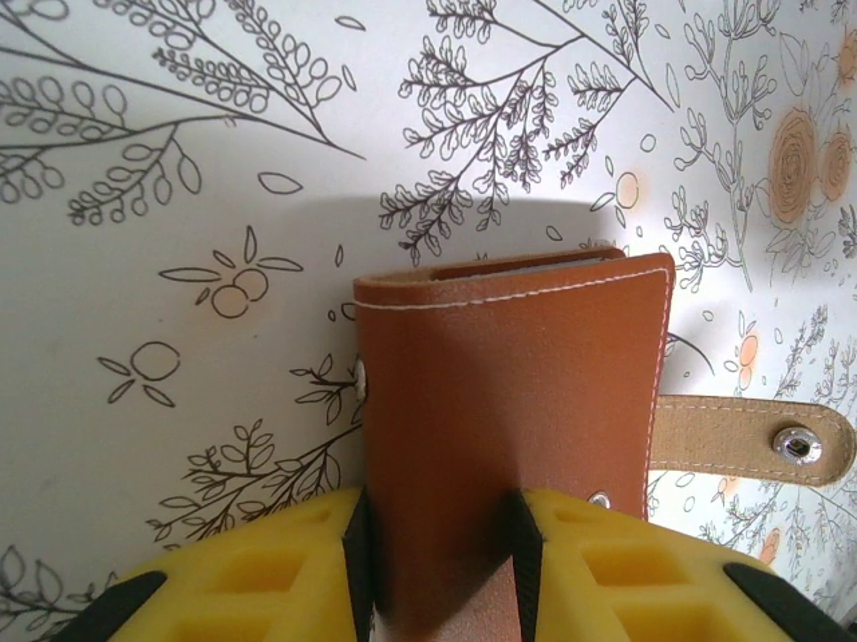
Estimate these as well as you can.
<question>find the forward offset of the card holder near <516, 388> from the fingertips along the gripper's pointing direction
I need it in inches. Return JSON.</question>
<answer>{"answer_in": 0.2}</answer>
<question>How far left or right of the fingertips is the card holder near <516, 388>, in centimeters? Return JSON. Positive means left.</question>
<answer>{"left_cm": -1.2}</answer>
